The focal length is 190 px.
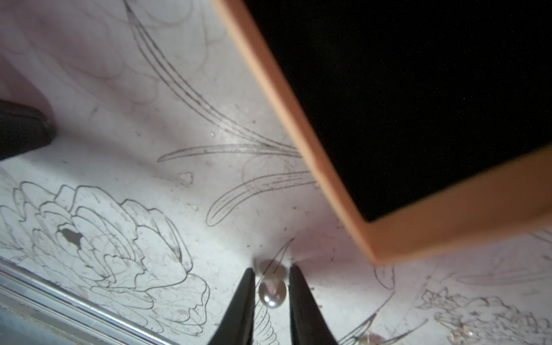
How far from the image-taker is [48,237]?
0.119 metres

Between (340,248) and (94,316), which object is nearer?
(340,248)

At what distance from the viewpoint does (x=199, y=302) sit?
0.406ft

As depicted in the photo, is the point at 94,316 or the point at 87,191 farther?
the point at 94,316

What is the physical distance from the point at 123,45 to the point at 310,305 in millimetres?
103

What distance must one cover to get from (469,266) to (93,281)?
214 mm

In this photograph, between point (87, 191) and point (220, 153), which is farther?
point (87, 191)

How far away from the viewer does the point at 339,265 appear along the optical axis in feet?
0.290

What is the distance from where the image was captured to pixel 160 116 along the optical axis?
6.9cm

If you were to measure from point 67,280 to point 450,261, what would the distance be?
23.3 centimetres

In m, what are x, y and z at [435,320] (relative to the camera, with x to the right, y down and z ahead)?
(0.080, 0.069, 0.094)

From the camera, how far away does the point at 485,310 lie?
86 millimetres

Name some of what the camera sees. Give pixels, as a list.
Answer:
- drawer (448,215)

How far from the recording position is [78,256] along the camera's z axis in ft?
0.403

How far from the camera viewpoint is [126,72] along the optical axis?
64 millimetres

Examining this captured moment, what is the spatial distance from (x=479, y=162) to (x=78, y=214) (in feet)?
0.564

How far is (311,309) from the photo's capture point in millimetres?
69

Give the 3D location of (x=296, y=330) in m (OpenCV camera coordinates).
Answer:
(0.009, 0.053, 0.068)
